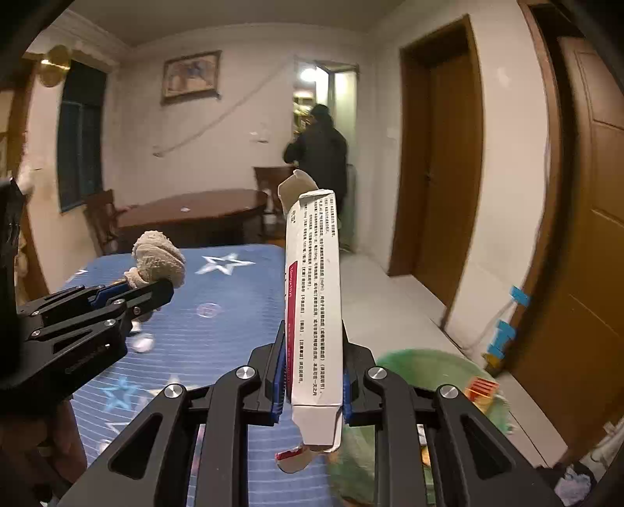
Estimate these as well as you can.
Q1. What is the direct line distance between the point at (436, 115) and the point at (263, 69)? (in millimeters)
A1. Approx. 1669 millimeters

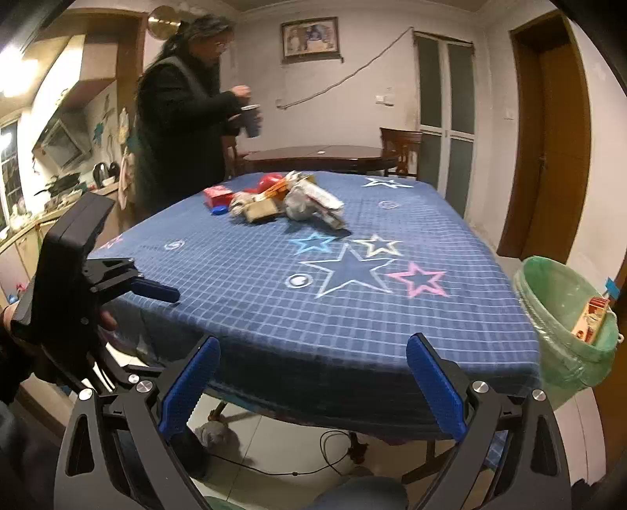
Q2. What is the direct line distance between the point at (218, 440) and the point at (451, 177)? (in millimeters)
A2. Approx. 2806 millimeters

